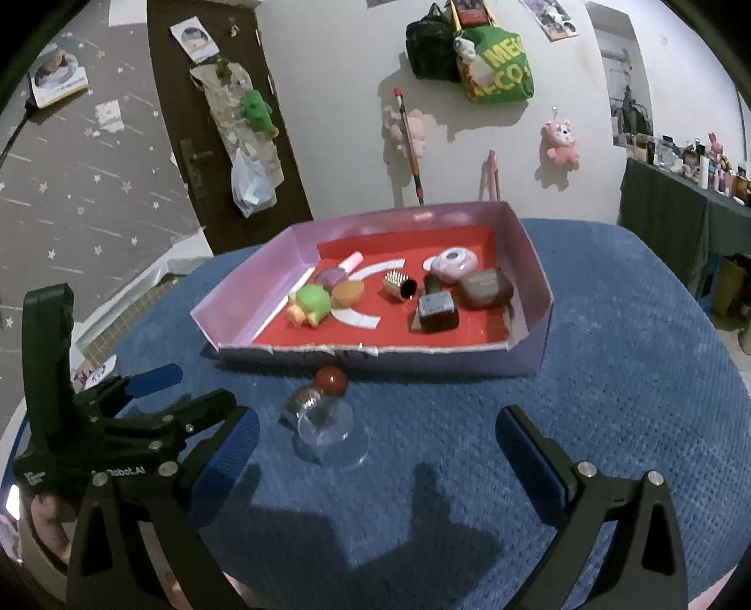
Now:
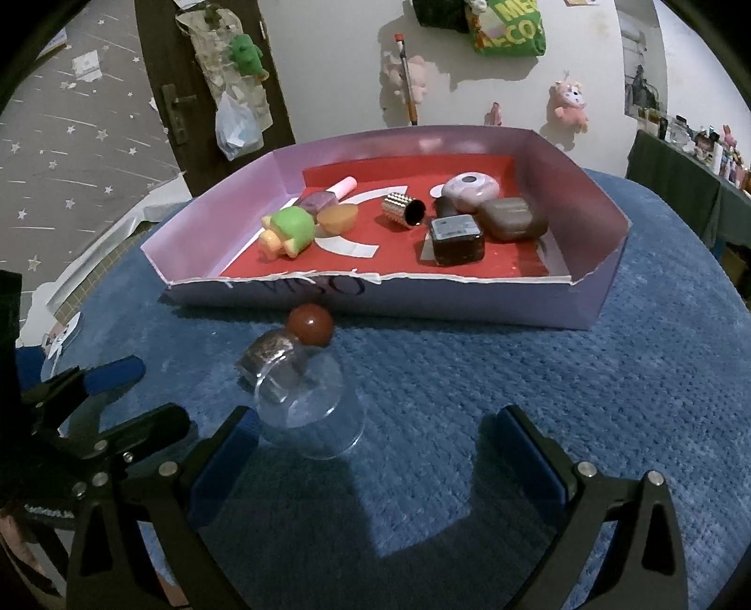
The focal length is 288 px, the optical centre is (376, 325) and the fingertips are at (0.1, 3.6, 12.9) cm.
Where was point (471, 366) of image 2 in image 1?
[442, 407]
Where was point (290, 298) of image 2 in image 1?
[315, 361]
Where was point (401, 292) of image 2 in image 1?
[392, 359]
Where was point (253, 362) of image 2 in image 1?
[293, 407]
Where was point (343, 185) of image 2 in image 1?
[352, 260]
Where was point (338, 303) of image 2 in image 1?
[350, 365]
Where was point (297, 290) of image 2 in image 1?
[321, 357]
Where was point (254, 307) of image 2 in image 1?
[285, 364]
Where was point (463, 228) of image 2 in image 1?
[441, 304]
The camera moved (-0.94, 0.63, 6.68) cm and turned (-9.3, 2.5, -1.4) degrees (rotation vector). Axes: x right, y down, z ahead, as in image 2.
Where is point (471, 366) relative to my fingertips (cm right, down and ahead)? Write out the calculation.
Match in image 1: (442, 407)
Lens distortion: small
With the camera's turn undone = (442, 407) rotated by (9.3, -2.5, 1.4) degrees = (426, 359)
Shift in x = 426 - 471 = -45 px
Pixels from centre = 426 - 376 = 50 px
Depth = (focal length · move right - pixels from centre · move ahead) / shift = (288 · (-0.94) - 50 · 6.68) / (-45) = (-270.72 - 334) / (-45) = -604.72 / (-45) = 13.4 cm
Right of the camera ≈ 4.6 cm
Down from the camera ≈ 2.0 cm
From the fingertips = (right, down, depth) - fingertips = (4.6, 2.0, 13.4) - (0.1, 3.6, 12.9) = (4.5, -1.6, 0.5) cm
Between the fingers? maybe
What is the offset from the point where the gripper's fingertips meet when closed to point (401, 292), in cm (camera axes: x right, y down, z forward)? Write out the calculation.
Match in image 1: (392, 359)
Lens distortion: small
With the camera's turn undone = (392, 359) rotated by (9.3, -2.5, 1.4) degrees = (379, 312)
Shift in x = 379 - 401 = -22 px
Pixels from centre = 379 - 376 = 3 px
Depth = (focal length · move right - pixels from centre · move ahead) / shift = (288 · (-0.94) - 3 · 6.68) / (-22) = (-270.72 - 20.04) / (-22) = -290.76 / (-22) = 13.2 cm
Right of the camera = (x - centre x) · depth / focal length = (401 - 376) · 13.2 / 288 = 1.1 cm
Down from the camera = (y - centre y) · depth / focal length = (292 - 325) · 13.2 / 288 = -1.5 cm
From the fingertips = (right, down, depth) - fingertips = (1.1, -1.5, 13.2) - (0.1, 3.6, 12.9) = (1.0, -5.1, 0.3) cm
Between the fingers? no
